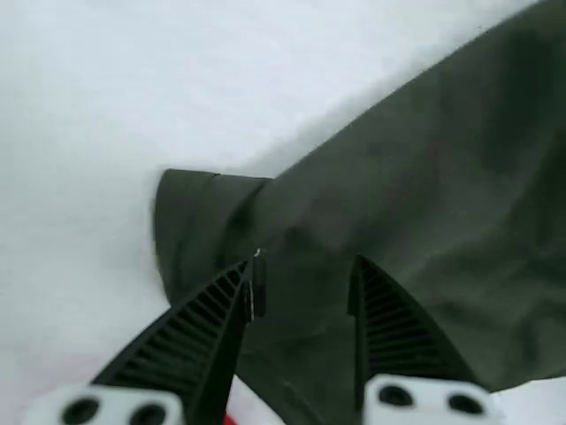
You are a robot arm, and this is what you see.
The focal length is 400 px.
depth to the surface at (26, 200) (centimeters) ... 16.5
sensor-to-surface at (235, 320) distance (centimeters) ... 10.9
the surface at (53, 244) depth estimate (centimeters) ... 17.2
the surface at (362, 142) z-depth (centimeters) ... 14.9
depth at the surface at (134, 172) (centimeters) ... 16.1
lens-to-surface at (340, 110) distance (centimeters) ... 15.1
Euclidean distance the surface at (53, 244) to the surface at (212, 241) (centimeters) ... 7.0
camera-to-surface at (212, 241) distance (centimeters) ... 16.4
